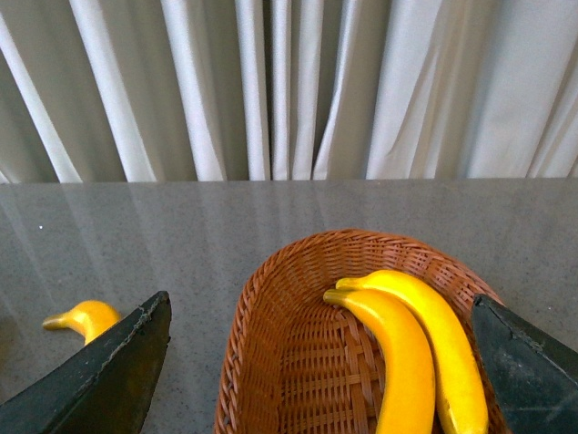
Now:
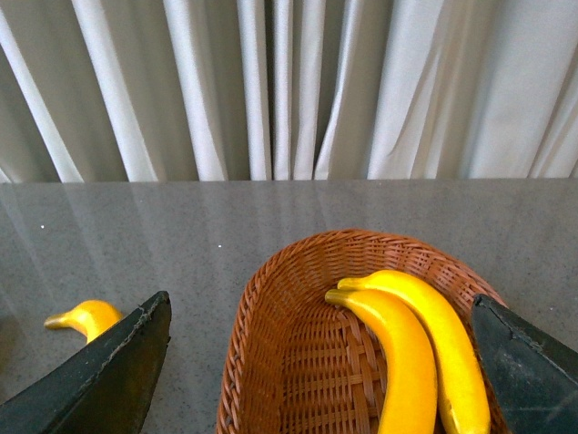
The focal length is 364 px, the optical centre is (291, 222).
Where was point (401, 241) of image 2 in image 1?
[400, 240]
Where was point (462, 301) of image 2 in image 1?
[461, 301]
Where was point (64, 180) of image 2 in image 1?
[62, 181]
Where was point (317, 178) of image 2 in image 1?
[315, 178]
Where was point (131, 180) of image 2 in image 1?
[130, 181]
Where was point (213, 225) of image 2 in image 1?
[212, 225]
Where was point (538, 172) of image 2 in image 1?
[536, 172]
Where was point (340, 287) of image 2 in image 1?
[339, 287]
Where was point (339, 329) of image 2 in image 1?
[338, 329]
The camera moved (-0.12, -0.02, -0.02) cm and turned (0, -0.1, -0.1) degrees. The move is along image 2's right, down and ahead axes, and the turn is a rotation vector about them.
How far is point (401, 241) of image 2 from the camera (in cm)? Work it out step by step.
In image 1: (400, 240)
Lens distortion: small
Without the rotation = (400, 240) rotated by (0, 0.1, 0.1) degrees = (401, 240)
Shift in y = 240 - 241 = -1 px, too small to triangulate
Estimated depth ≈ 40.1 cm
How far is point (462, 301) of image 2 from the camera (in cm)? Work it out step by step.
In image 1: (461, 301)
Lens distortion: small
Without the rotation = (461, 301) rotated by (0, 0.1, 0.1) degrees = (462, 301)
Shift in x = 462 - 462 = 0 px, too small to triangulate
Estimated depth ≈ 35.3 cm
